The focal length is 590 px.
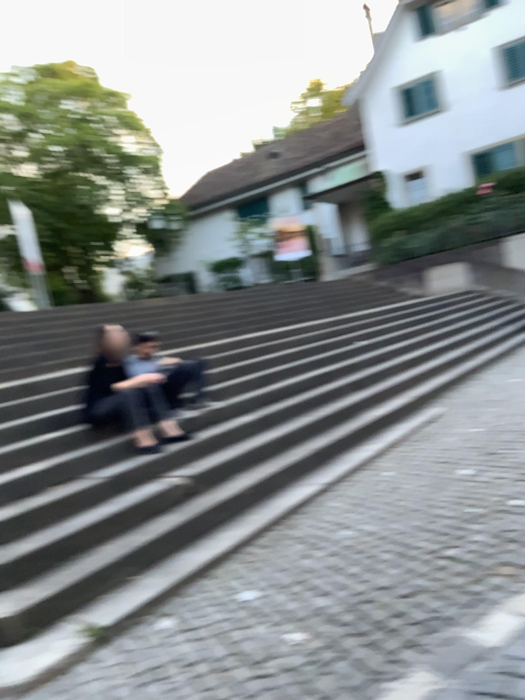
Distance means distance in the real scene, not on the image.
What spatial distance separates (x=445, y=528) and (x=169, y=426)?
8.08ft

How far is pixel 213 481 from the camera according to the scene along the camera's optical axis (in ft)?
14.8

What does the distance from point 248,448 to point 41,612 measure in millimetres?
2338

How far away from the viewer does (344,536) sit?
3537 mm

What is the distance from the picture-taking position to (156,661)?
2576 mm

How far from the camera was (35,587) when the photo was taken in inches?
118

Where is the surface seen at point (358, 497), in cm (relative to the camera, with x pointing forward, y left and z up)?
(418, -69, -110)

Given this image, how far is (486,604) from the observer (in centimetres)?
255

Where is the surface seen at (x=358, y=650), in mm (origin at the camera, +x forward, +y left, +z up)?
(2383, -393, -1249)

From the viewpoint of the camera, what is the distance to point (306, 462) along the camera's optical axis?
4910mm

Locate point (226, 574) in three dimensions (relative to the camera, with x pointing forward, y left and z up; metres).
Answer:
(3.29, 0.19, -1.29)

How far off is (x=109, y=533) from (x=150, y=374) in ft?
5.13

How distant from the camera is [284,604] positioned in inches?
112

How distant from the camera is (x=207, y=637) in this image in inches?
106

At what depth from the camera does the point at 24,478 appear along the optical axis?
4.05 m

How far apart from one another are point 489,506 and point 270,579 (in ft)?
4.75

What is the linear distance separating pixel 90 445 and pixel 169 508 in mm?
1013
